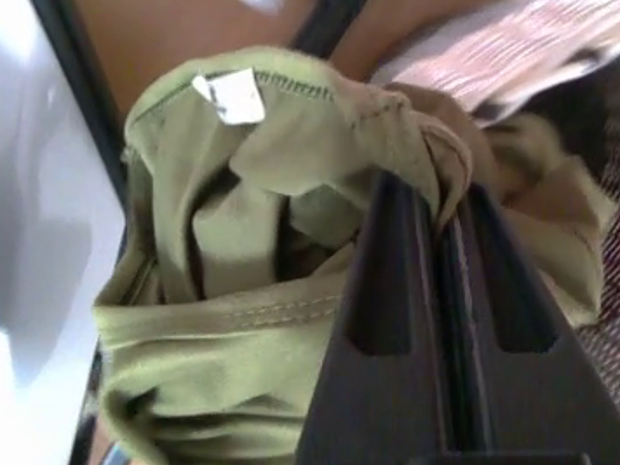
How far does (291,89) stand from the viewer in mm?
138

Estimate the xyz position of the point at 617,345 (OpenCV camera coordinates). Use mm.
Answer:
(296, 110, 518)

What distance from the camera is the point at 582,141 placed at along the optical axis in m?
0.619

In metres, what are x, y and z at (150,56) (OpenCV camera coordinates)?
(-0.141, -0.158, 0.521)

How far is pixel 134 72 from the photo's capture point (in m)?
0.524

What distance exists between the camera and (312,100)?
13.6cm

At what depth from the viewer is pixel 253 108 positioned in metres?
0.145

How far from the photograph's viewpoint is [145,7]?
19.89 inches

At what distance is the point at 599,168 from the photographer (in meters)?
0.627

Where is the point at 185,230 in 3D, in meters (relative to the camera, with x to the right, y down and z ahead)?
(-0.033, -0.001, 0.161)

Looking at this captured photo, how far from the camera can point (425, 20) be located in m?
0.552

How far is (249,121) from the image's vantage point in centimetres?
14.8
